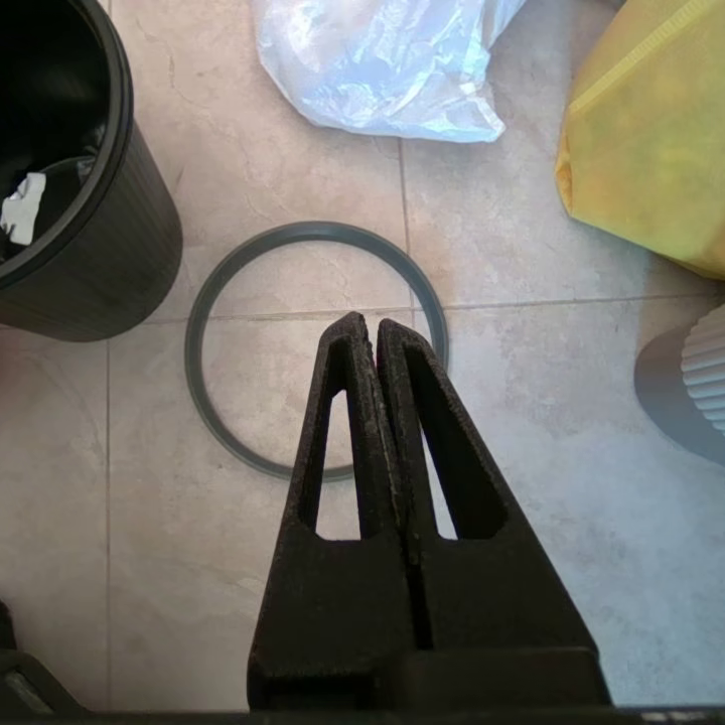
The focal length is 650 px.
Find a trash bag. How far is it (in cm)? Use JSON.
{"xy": [376, 63], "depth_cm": 57.0}
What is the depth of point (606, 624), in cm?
59.3
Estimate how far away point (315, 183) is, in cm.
65.5
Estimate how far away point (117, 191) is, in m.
0.421
